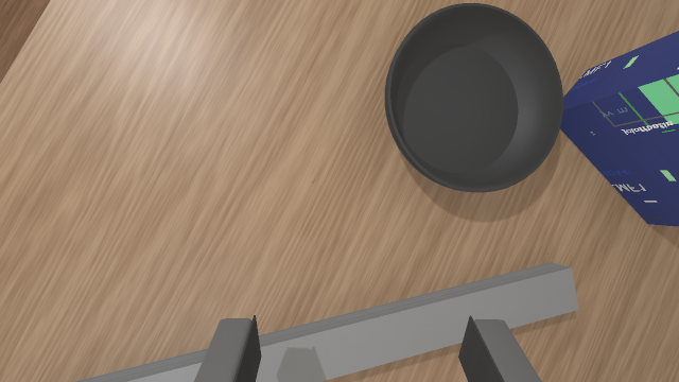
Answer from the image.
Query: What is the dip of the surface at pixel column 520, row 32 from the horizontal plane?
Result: Approximately 83°.
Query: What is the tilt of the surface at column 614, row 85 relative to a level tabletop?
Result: Approximately 90°.
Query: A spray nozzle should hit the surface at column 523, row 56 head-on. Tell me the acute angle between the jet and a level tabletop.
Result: Approximately 28°.
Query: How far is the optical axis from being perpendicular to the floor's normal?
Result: Approximately 82°.
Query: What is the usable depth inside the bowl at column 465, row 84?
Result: Approximately 18 mm.
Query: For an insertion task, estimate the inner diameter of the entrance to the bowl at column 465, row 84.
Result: Approximately 86 mm.
